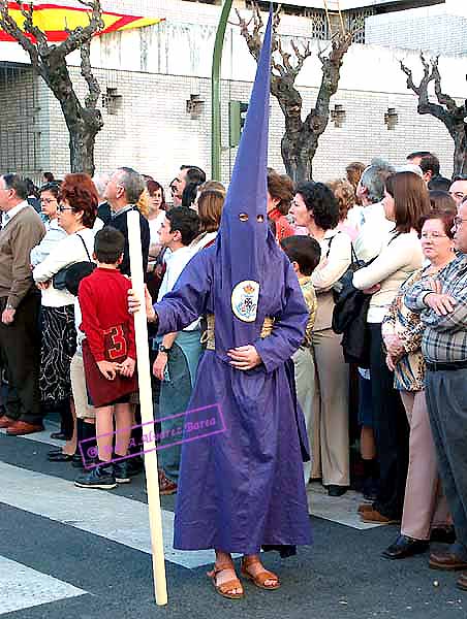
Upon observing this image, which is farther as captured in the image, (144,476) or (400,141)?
(400,141)

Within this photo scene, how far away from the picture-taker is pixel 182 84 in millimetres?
26844

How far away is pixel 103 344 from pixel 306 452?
2.17 m

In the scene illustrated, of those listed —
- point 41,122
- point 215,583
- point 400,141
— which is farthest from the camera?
point 400,141

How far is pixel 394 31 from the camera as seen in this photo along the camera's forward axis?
40.7 m

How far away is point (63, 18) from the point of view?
23734 mm

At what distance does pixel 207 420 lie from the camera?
16.8 ft

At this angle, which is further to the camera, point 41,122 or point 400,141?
point 400,141

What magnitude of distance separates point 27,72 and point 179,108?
163 inches

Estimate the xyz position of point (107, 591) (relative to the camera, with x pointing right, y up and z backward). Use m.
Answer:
(-0.60, -1.34, -5.14)

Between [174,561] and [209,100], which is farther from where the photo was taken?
[209,100]

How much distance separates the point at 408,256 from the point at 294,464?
1.55 m

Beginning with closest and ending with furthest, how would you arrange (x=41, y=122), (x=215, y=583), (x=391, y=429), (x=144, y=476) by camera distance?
(x=215, y=583)
(x=391, y=429)
(x=144, y=476)
(x=41, y=122)

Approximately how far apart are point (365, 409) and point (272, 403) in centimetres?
175

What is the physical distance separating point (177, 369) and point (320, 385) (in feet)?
3.09

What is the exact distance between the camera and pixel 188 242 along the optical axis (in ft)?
23.3

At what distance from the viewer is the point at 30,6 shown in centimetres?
2033

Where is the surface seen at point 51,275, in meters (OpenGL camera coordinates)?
(-1.33, 0.25, -7.90)

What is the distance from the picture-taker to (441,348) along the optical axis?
5195 mm

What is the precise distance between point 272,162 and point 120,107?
5.14 m

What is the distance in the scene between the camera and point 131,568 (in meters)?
5.47

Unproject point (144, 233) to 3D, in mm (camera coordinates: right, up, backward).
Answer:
(-658, 559, -7969)

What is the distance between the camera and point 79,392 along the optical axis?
7652 mm
